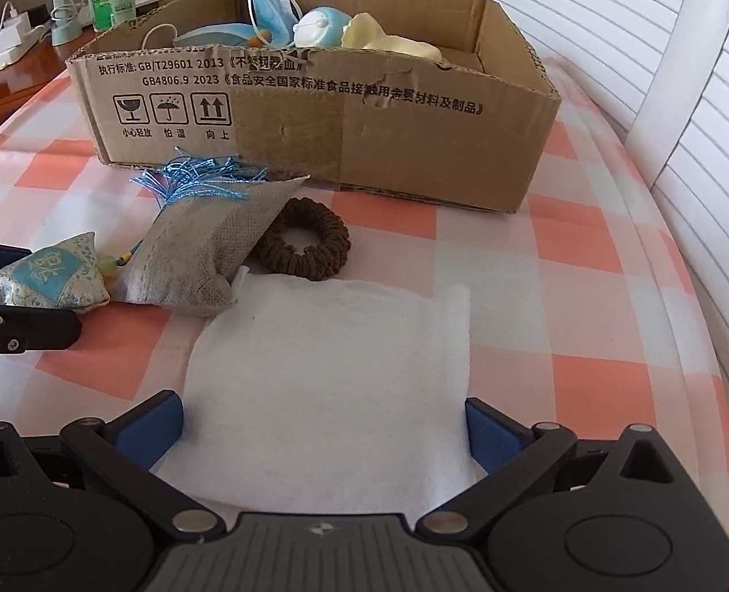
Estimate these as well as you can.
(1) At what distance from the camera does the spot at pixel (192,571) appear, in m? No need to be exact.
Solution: Roughly 0.05 m from the viewpoint.
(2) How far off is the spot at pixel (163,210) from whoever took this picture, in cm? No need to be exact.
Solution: Roughly 18 cm from the viewpoint.
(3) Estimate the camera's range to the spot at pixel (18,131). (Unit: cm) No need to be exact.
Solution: 24 cm, roughly.
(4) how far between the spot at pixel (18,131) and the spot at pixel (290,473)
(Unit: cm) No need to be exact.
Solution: 34 cm or so.
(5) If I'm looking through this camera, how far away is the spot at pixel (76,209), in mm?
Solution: Its depth is about 198 mm.
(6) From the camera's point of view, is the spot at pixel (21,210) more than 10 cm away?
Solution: yep
